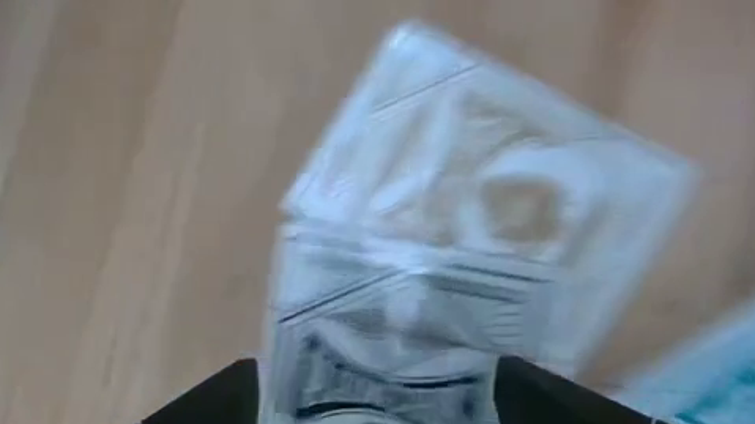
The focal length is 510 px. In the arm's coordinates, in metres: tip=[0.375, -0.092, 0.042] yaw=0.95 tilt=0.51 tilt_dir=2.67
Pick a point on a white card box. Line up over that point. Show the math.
White card box: at (393, 397)
Where the gripper would land: (372, 373)
Offset right in the picture ~ 0.004 m
Offset up in the picture ~ -0.006 m
Picture right, in the arm's axes = (cos(yaw), sin(yaw)) = (cos(0.95), sin(0.95)) = (0.582, 0.813)
Picture up, in the arm's axes = (-sin(yaw), cos(yaw)) = (-0.813, 0.582)
Move = offset right * picture right + offset up * picture up = 0.004 * (0.582, 0.813) + (-0.006) * (-0.813, 0.582) = (0.007, 0.000) m
New position = tip + move = (0.375, -0.092) + (0.007, 0.000) = (0.382, -0.092) m
Distance to move = sqrt(0.007**2 + 0.000**2) = 0.007 m
Lined up already (within 0.02 m)? 0.007 < 0.02, so yes
